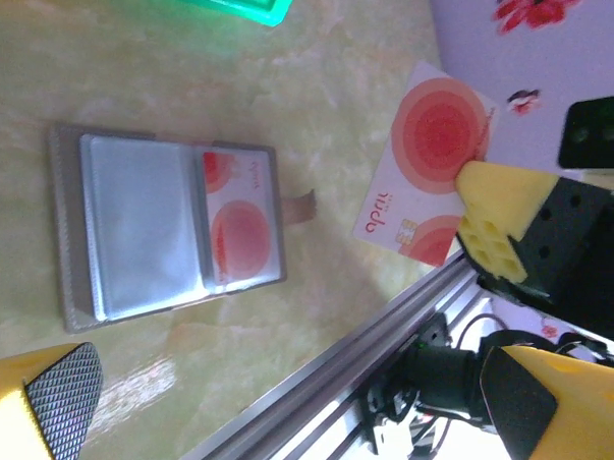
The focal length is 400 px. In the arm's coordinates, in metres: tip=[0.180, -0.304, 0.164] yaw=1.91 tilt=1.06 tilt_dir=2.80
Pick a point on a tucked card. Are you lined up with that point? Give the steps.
Tucked card: pixel (239, 231)
Spot straight below the gripper: (64, 321)
Error right in the image ≈ 0.100 m
Error up in the image ≈ 0.058 m
Image right, in the arm's axes = (cos(yaw), sin(yaw)) = (cos(1.91), sin(1.91)) = (-0.333, 0.943)
Image up, in the arm's axes = (-sin(yaw), cos(yaw)) = (-0.943, -0.333)
Move = error right × image right + error up × image up = 0.100 × (-0.333, 0.943) + 0.058 × (-0.943, -0.333) = (-0.088, 0.075) m
Goal = tip + move = (0.180, -0.304) + (-0.088, 0.075) = (0.092, -0.229) m
Distance to move = √((-0.088)² + 0.075²) = 0.116 m
Lined up (within 0.02 m)? 0.116 ≥ 0.02, so no
